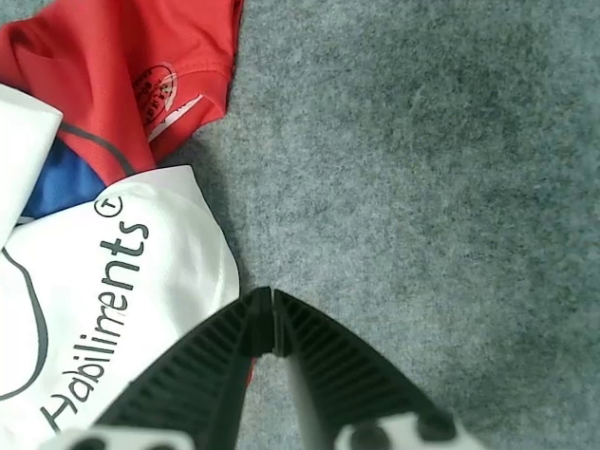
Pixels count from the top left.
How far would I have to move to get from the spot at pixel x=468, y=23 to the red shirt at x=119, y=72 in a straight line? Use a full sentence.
From the spot at pixel x=468, y=23 to the red shirt at x=119, y=72 it is 0.170m.
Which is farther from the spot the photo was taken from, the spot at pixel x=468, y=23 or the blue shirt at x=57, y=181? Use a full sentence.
Comparing the spot at pixel x=468, y=23 with the blue shirt at x=57, y=181, the object at greater depth is the spot at pixel x=468, y=23.
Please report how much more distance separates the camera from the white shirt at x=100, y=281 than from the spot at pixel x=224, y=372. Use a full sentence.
Behind the spot at pixel x=224, y=372, at a greater camera distance, sits the white shirt at x=100, y=281, by 0.091m.
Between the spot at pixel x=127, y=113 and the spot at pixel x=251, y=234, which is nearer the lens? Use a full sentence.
Measured from the camera, the closer of the spot at pixel x=251, y=234 and the spot at pixel x=127, y=113 is the spot at pixel x=127, y=113.
